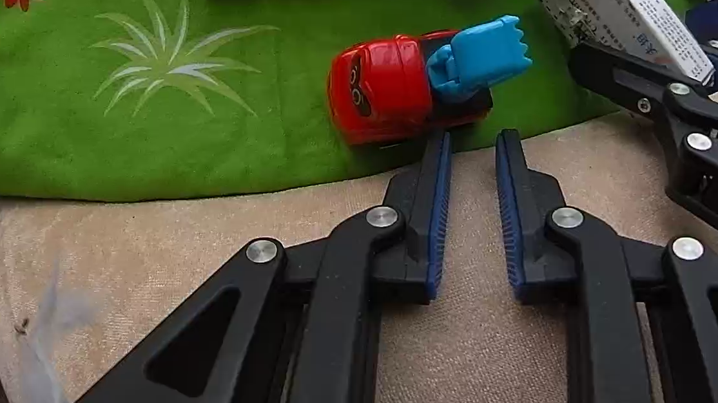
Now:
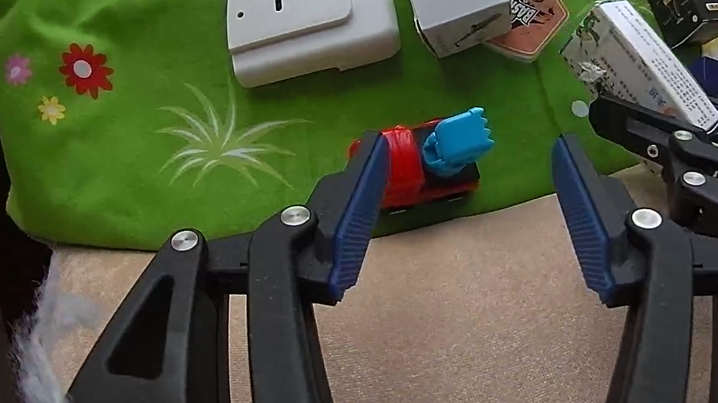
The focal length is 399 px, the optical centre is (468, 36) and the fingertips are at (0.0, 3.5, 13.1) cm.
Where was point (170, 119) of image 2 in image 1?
[108, 29]
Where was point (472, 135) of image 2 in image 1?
[502, 51]
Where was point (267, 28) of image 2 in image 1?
out of view
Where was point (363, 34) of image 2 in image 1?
out of view
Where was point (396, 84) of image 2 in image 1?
out of view
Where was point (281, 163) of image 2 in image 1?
[242, 83]
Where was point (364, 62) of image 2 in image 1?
out of view
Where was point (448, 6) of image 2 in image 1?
out of view
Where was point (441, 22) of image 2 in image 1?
out of view
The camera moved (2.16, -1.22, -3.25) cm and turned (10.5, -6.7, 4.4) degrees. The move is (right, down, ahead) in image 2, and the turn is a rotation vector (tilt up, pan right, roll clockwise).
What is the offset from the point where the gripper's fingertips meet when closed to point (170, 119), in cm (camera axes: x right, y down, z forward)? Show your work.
In image 1: (108, 29)
Lens distortion: too large to triangulate
Estimated depth ≈ 15.3 cm
Right of the camera ≈ -14.7 cm
Down from the camera ≈ 4.1 cm
Offset = (right, down, depth) - fingertips = (-14.7, 4.1, 15.3) - (0.0, 3.5, 13.1) = (-14.7, 0.6, 2.2) cm
If I closed now, would that point be between the fingertips? no
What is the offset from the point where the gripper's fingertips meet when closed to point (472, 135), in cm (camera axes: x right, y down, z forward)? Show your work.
In image 1: (502, 51)
Lens distortion: small
Without the rotation = (502, 51) rotated by (-10.5, 6.7, -4.4) degrees = (555, 122)
Shift in x = 555 - 472 = 83 px
Pixels from centre = 555 - 468 = 87 px
Depth = (focal length × move right - pixels from centre × move ahead) / shift = (399 × 2.16 - 87 × (-3.25)) / 83 = (861.84 - (-282.75)) / 83 = 1144.59 / 83 = 13.8 cm
Right of the camera = (x - centre x) × depth / focal length = (472 - 468) × 13.8 / 399 = 0.1 cm
Down from the camera = (y - centre y) × depth / focal length = (135 - 36) × 13.8 / 399 = 3.4 cm
Offset = (right, down, depth) - fingertips = (0.1, 3.4, 13.8) - (0.0, 3.5, 13.1) = (0.1, -0.1, 0.7) cm
If I closed now, would that point be between the fingertips? maybe
